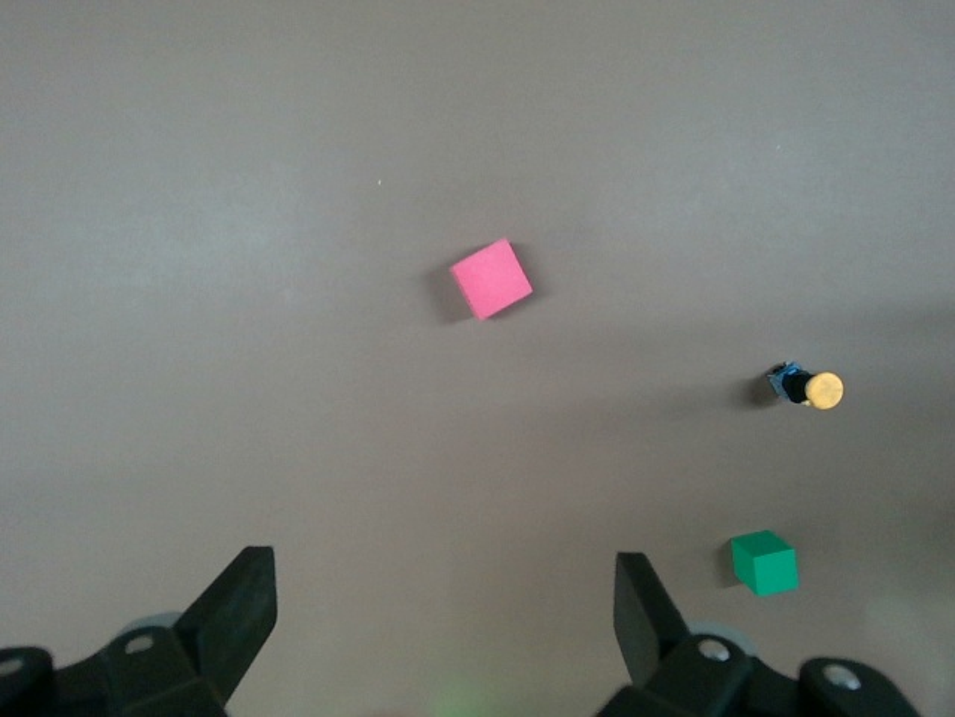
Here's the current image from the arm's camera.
Question: What's the actual width across the green cube at pixel [764, 559]? Measure in centimeters.
Answer: 6.9 cm

